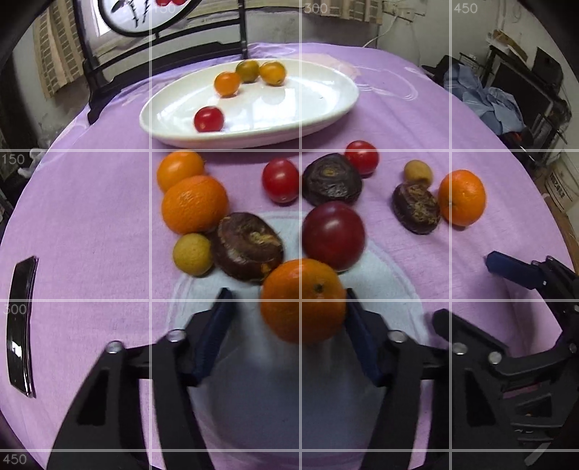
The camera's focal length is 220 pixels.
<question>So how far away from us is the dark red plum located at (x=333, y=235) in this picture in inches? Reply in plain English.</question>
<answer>Along the camera's viewing axis, the dark red plum located at (x=333, y=235) is 4.3 in out.</answer>
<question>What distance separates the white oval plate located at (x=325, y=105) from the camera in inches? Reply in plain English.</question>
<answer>The white oval plate located at (x=325, y=105) appears at a camera distance of 8.9 in.</answer>
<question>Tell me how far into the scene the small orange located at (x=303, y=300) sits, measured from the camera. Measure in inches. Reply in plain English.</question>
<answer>The range from the camera to the small orange located at (x=303, y=300) is 3.7 in.</answer>
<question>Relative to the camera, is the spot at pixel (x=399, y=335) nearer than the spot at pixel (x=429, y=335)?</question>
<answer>yes</answer>
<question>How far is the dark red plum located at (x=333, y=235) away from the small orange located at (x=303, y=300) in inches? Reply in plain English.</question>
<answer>As the crow flies, the dark red plum located at (x=333, y=235) to the small orange located at (x=303, y=300) is 1.4 in.</answer>
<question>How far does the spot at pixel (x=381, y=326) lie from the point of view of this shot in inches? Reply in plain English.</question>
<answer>From the look of it, the spot at pixel (x=381, y=326) is 3.2 in from the camera.</answer>
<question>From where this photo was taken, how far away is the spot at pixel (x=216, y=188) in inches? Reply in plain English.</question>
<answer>From the lens, the spot at pixel (x=216, y=188) is about 4.9 in away.</answer>
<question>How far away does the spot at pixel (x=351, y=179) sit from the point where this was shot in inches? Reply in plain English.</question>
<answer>Relative to the camera, the spot at pixel (x=351, y=179) sits at a depth of 5.7 in.</answer>
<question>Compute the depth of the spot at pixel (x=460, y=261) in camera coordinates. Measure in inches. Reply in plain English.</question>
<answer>The camera is separated from the spot at pixel (x=460, y=261) by 5.3 in.</answer>
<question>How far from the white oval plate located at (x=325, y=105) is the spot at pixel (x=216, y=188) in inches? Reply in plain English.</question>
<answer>The spot at pixel (x=216, y=188) and the white oval plate located at (x=325, y=105) are 7.3 in apart.</answer>
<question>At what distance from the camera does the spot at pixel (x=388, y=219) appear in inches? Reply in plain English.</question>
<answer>The spot at pixel (x=388, y=219) has a depth from the camera of 6.0 in.</answer>
